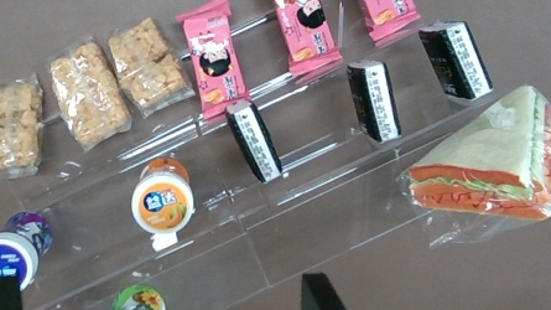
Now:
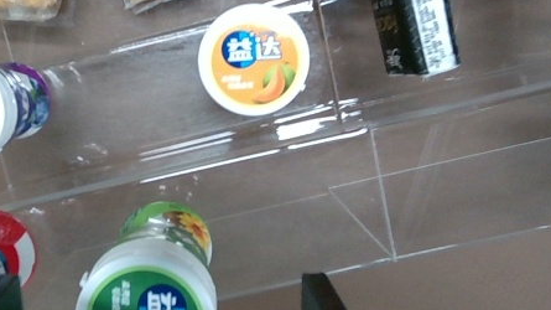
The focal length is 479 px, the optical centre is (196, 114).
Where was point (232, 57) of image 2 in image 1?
[150, 207]
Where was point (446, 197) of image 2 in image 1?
[324, 218]
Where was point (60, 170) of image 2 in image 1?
[63, 257]
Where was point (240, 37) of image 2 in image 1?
[152, 195]
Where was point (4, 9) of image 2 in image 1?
[4, 169]
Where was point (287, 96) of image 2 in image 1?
[185, 219]
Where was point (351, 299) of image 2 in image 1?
[277, 297]
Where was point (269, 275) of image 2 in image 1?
[219, 295]
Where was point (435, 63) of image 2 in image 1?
[268, 175]
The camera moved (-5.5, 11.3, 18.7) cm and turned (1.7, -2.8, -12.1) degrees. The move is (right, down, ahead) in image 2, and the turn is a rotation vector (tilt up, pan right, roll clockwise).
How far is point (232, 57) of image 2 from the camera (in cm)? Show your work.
In image 1: (150, 207)
Lens distortion: small
With the camera's turn undone = (150, 207) rotated by (-1.7, 2.8, 12.1) degrees = (153, 212)
Shift in y = 212 − 57 = 155 px
Pixels from centre = 212 − 114 = 98 px
Depth = (focal length × move down − pixels from centre × move ahead) / shift = (479 × 11.3 − 98 × 18.7) / 155 = (5412.7 − 1832.6) / 155 = 3580.1 / 155 = 23.1 cm
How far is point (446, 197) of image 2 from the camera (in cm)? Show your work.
In image 1: (324, 218)
Lens distortion: small
With the camera's turn undone = (324, 218) rotated by (-1.7, 2.8, 12.1) degrees = (324, 262)
Shift in x = 324 − 446 = -122 px
Pixels from centre = 324 − 196 = 128 px
Depth = (focal length × move right − pixels from centre × move ahead) / shift = (479 × (-5.5) − 128 × 18.7) / (-122) = (-2634.5 − 2393.6) / (-122) = -5028.1 / (-122) = 41.2 cm
